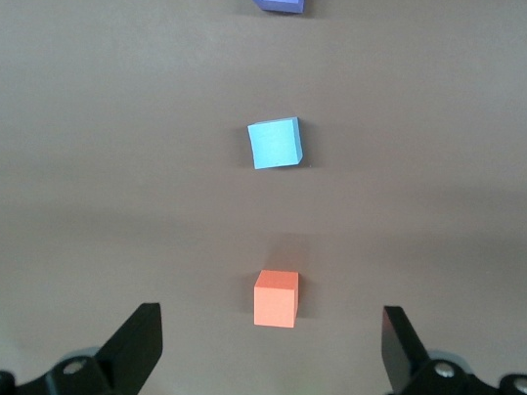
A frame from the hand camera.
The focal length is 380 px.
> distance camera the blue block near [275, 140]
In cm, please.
About 50.2 cm from the camera.
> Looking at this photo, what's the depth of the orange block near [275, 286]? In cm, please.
56.5 cm.
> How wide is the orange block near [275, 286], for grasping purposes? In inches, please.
2.5 in
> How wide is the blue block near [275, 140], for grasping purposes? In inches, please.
It measures about 2.5 in.
